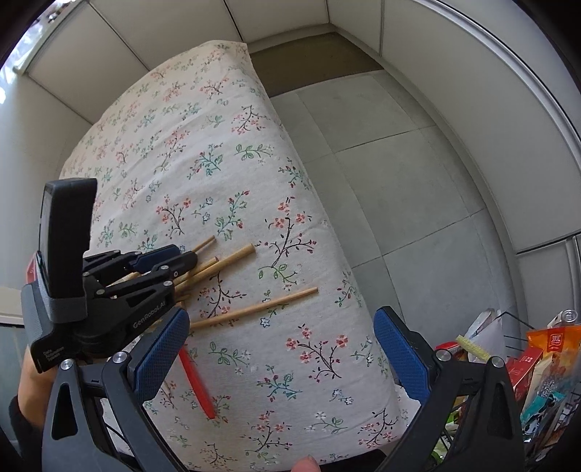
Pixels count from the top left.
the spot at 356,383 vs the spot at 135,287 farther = The spot at 356,383
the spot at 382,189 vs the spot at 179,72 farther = The spot at 382,189
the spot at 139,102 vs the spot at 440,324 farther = The spot at 440,324
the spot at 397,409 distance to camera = 6.3 inches
